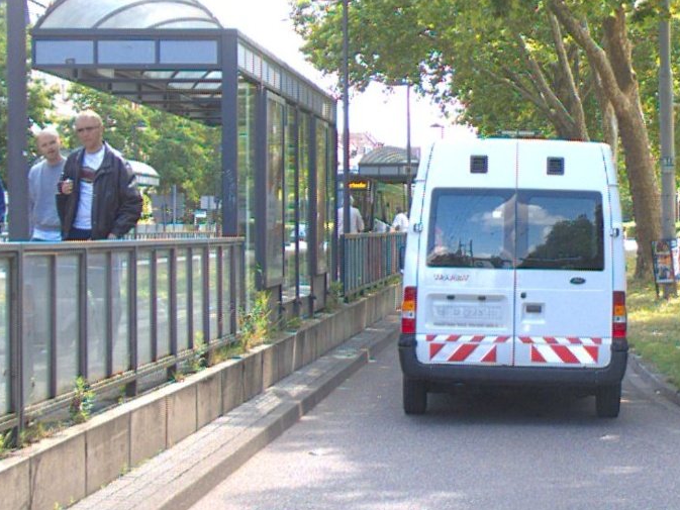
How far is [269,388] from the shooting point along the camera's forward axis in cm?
1496

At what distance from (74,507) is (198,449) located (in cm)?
249

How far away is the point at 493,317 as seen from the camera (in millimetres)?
13098

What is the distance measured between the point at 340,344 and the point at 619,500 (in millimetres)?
11678

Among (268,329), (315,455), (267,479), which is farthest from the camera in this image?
(268,329)

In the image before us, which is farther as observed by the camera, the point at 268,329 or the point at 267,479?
the point at 268,329

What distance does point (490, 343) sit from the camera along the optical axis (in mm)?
13008

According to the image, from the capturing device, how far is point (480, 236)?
1555 centimetres

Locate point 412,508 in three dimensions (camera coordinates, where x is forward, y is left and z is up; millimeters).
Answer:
(9332, -413, -1380)

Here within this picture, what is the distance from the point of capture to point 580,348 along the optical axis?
42.5ft

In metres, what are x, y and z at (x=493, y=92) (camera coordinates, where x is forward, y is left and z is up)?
(74.21, -6.98, 7.07)

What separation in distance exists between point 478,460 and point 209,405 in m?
2.08

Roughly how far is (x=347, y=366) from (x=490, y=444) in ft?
18.6

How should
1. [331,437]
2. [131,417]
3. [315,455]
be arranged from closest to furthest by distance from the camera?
[131,417]
[315,455]
[331,437]

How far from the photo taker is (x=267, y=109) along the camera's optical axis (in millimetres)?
16196

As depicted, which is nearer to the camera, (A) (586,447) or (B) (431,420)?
(A) (586,447)

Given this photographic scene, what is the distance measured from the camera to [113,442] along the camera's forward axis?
9403 millimetres

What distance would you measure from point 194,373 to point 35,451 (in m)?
4.24

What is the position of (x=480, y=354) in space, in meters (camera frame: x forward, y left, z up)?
(13.02, -1.12, -0.76)

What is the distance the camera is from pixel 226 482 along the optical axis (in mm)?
10312

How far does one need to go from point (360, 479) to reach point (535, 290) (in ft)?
10.1

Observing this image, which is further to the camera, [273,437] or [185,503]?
[273,437]

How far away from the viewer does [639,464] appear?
11.1 meters
